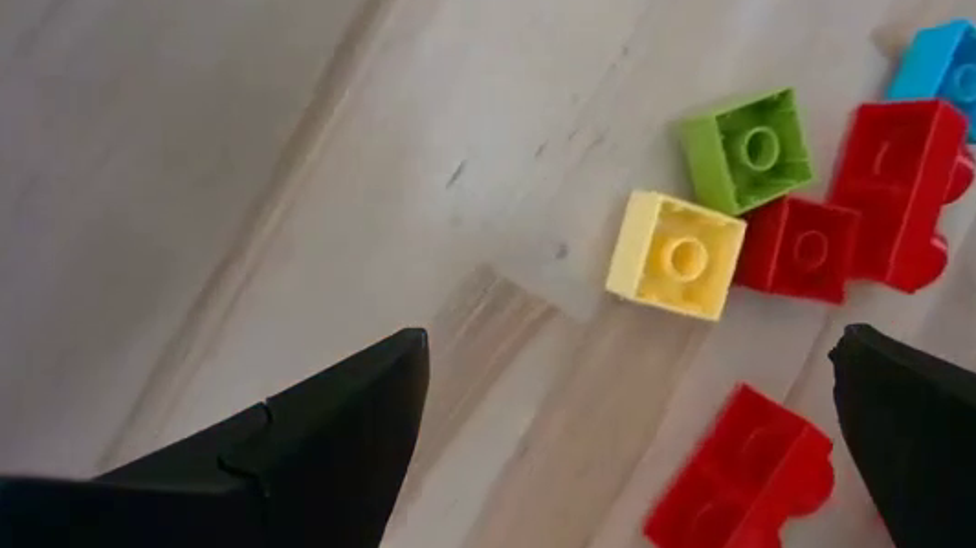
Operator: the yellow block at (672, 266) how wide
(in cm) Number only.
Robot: 3.5
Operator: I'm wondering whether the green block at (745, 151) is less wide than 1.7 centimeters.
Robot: no
